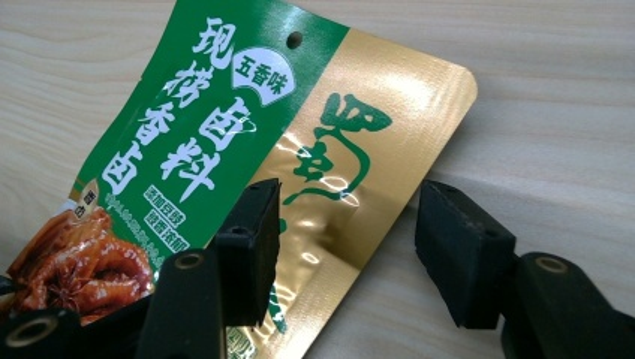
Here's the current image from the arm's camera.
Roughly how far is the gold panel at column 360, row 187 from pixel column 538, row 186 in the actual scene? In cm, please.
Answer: 5.8
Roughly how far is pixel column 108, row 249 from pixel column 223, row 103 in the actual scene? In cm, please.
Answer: 8.5
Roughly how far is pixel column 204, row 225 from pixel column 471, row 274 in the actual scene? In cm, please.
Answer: 10.4
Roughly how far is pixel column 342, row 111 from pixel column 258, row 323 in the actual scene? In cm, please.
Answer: 8.2
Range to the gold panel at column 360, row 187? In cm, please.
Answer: 11.8
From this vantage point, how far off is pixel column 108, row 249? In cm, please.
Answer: 14.8
